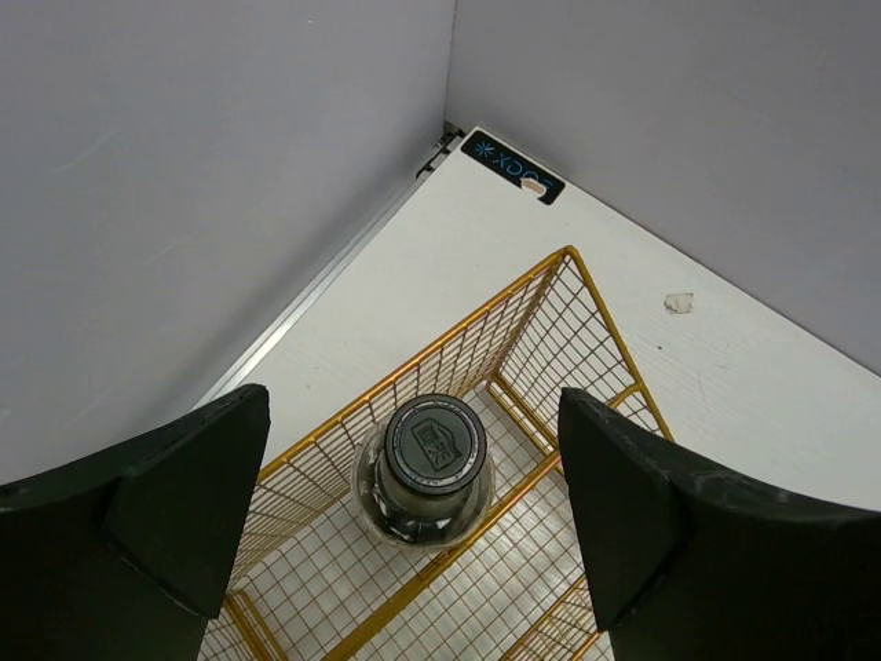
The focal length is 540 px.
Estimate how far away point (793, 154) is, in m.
0.386
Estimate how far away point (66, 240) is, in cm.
27.7
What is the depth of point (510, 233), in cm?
52.4
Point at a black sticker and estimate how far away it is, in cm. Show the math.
Position in the image: (510, 165)
Edges: (467, 138), (558, 195)
Size in pixels = sqrt((558 - 467)^2 + (195 - 138)^2) = 107 px
Real size ≈ 11.2 cm
Depth = focal length * real size / size in pixels = 540 * 11.2 / 107 = 56.5 cm
